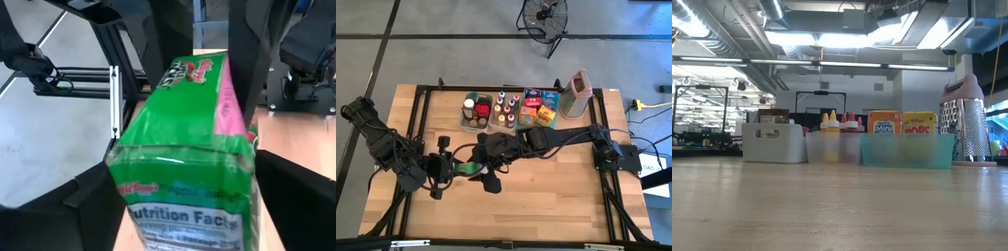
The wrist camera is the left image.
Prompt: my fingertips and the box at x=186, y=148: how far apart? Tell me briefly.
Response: Right now, the box at x=186, y=148 is 5.0 centimetres from the gripper tips.

